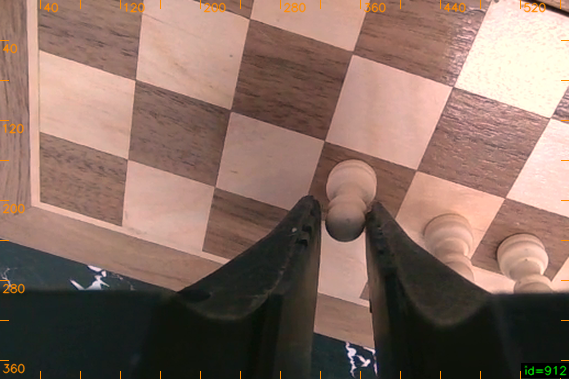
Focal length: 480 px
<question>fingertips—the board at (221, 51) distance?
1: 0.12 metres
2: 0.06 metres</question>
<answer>2</answer>
